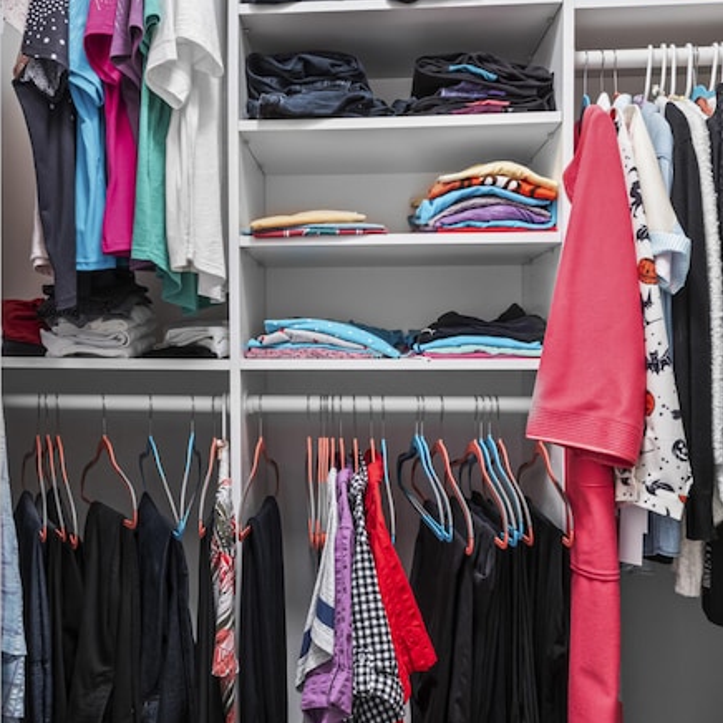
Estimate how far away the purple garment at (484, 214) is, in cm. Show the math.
Edge pixels: (412, 217), (555, 217)
Physical size ≈ 31.4 cm
Size in pixels = 555 − 412 = 143 px
Focal length ≈ 770 px
Depth = focal length × physical size / size in pixels = 770 × 31.4 / 143 = 169.1 cm
